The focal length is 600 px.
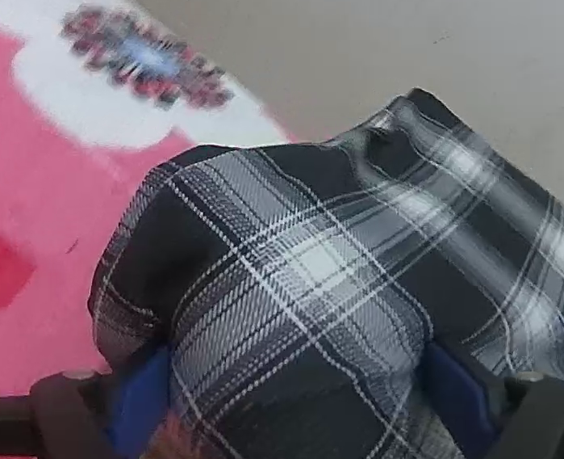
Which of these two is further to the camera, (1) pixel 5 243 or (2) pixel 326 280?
(1) pixel 5 243

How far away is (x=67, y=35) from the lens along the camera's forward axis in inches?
14.39

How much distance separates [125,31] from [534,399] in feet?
1.28

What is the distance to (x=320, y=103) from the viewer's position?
1148mm

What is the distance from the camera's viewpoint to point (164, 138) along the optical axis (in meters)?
0.34

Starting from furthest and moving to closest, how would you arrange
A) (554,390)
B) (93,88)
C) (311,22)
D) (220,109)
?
1. (311,22)
2. (220,109)
3. (93,88)
4. (554,390)

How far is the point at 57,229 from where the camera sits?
256mm

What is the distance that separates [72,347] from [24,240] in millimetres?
56

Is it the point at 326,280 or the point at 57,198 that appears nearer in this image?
the point at 326,280

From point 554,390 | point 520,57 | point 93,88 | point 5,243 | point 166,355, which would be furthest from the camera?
point 520,57

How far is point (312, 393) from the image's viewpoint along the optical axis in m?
0.13

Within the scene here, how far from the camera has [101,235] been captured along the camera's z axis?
267 millimetres

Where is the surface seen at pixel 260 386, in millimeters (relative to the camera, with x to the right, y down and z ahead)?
(-5, 34, 128)

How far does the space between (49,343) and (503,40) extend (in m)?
0.93

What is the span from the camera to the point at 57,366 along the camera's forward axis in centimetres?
21.1

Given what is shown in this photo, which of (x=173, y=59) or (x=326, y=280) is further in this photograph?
(x=173, y=59)

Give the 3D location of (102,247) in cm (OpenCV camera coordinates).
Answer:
(-8.0, 0.8, 26.2)

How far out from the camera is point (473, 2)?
93.5 centimetres

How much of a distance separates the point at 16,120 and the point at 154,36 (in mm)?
164

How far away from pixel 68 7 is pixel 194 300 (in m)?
0.34

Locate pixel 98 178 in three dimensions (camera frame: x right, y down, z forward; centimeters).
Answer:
(-9.2, -2.5, 29.0)

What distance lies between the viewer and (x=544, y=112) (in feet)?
3.13

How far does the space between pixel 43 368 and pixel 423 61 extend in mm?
947
